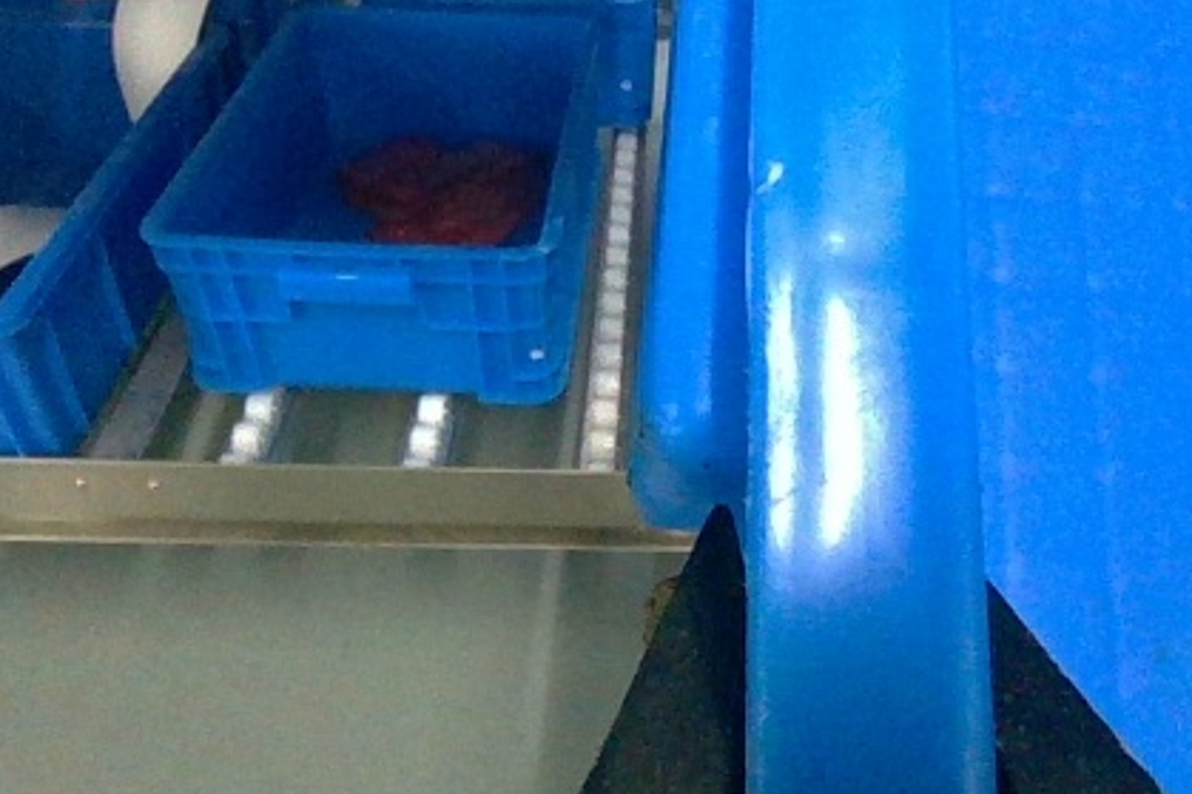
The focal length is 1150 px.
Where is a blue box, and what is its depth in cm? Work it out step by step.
Location: (288, 300)
Endpoints: (173, 180), (594, 198)
Size in pixels = √((594 − 173)² + (198 − 180)²) = 421 px
Physical size ≈ 33.2 cm
Depth = focal length × physical size ÷ size in pixels = 1150 × 33.2 ÷ 421 = 90.7 cm
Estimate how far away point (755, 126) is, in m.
0.088
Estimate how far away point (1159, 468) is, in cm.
23.9
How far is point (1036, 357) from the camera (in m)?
0.248
